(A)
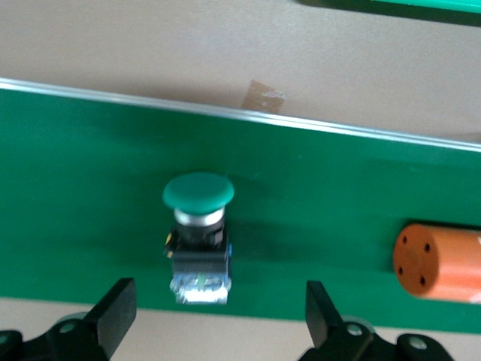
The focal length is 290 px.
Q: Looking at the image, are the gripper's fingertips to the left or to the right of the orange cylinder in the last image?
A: left
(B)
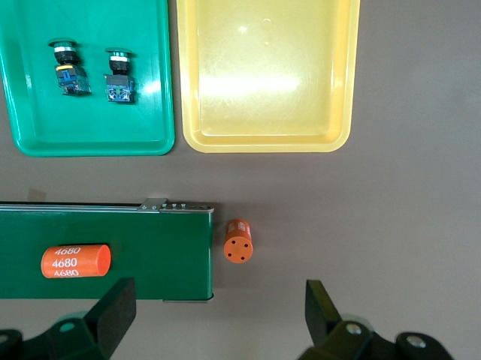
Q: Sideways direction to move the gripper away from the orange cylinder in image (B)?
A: right
